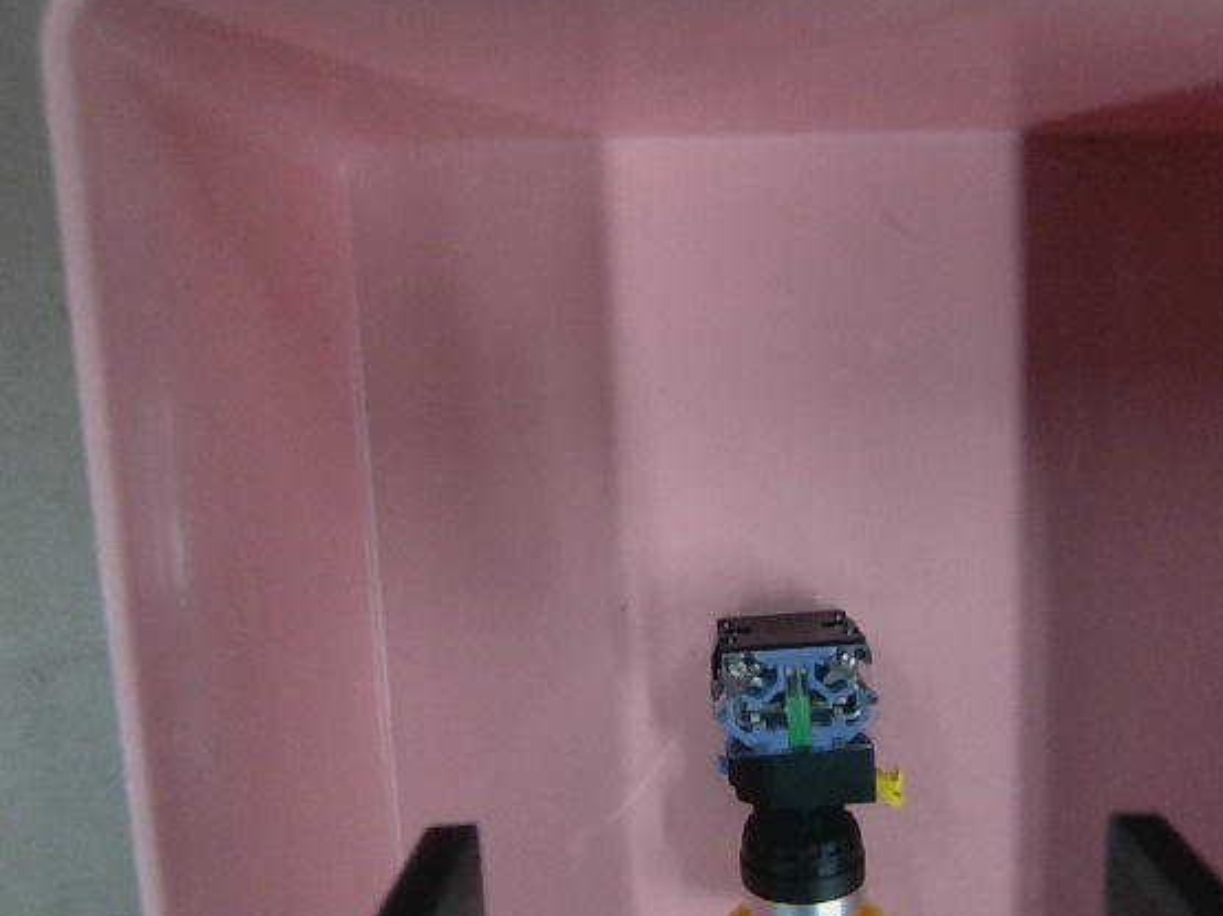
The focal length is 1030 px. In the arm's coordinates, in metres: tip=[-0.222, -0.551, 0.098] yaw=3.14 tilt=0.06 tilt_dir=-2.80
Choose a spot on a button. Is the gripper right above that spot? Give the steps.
Button: pixel (800, 800)
Spot straight below the gripper: (750, 712)
Gap right in the picture ≈ 0.010 m
Gap up in the picture ≈ -0.020 m
Picture right, in the arm's axes = (cos(yaw), sin(yaw)) = (cos(3.14), sin(3.14)) = (-1.000, 0.002)
Picture up, in the arm's axes = (-sin(yaw), cos(yaw)) = (-0.002, -1.000)
Move = gap right × picture right + gap up × picture up = 0.010 × (-1.000, 0.002) + (-0.020) × (-0.002, -1.000) = (-0.010, 0.020) m
Target = tip + move = (-0.222, -0.551) + (-0.010, 0.020) = (-0.232, -0.531) m
Length of the move = √((-0.010)² + 0.020²) = 0.022 m
Lined up (within 0.02 m)? 0.022 ≥ 0.02, so no
